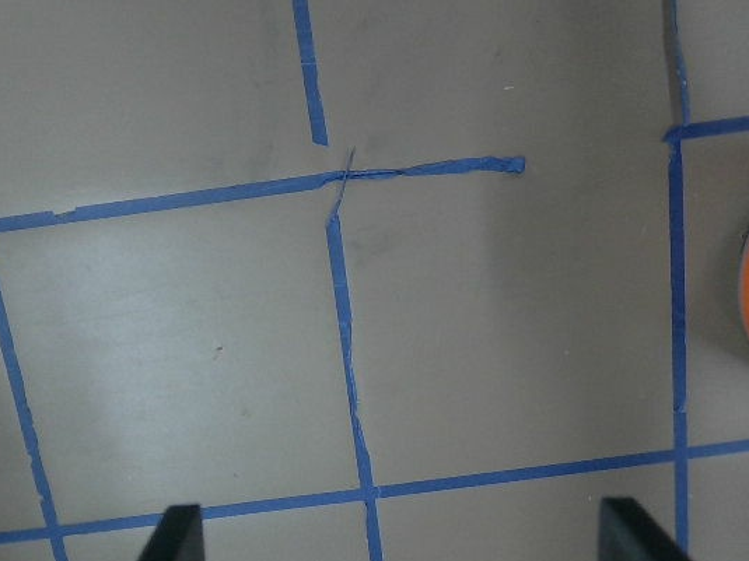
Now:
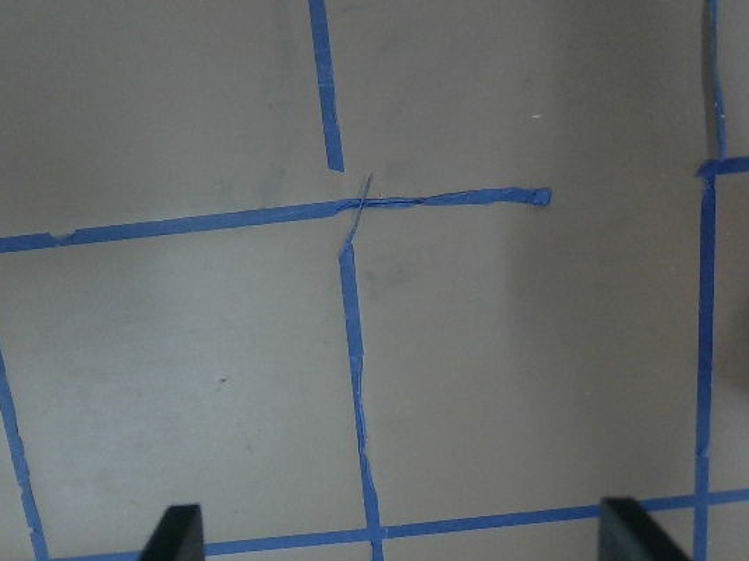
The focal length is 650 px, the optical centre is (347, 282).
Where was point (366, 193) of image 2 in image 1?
[349, 166]
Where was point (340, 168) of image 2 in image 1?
[325, 142]
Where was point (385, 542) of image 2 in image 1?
[378, 501]
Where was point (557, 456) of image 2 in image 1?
[540, 414]
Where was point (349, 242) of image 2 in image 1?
[335, 213]
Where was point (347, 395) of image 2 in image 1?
[338, 359]
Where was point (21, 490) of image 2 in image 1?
[30, 458]
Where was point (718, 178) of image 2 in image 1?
[684, 142]
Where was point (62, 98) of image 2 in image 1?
[61, 83]
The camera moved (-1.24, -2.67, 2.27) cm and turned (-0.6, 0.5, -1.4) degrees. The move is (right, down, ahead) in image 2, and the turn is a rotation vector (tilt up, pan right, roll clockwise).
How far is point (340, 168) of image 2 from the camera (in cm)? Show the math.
Match in image 1: (325, 142)
Lens distortion: small
Corrected for the turn = (325, 142) rotated by (0.6, -0.5, 1.4) degrees = (323, 134)
Disparity in y = 134 - 168 = -34 px
Pixels from centre = 134 - 282 = -148 px
Depth = (focal length * move down - pixels from centre * move ahead) / disparity = (650 * (-2.67) - (-148) * 2.27) / (-34) = (-1735.5 - (-335.96)) / (-34) = -1399.54 / (-34) = 41.2 cm
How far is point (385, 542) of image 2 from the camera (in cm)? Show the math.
Match in image 1: (378, 501)
Lens distortion: small
Corrected for the turn = (378, 501) rotated by (0.6, -0.5, 1.4) degrees = (367, 494)
Disparity in y = 494 - 542 = -48 px
Pixels from centre = 494 - 282 = 212 px
Depth = (focal length * move down - pixels from centre * move ahead) / disparity = (650 * (-2.67) - 212 * 2.27) / (-48) = (-1735.5 - 481.24) / (-48) = -2216.74 / (-48) = 46.2 cm
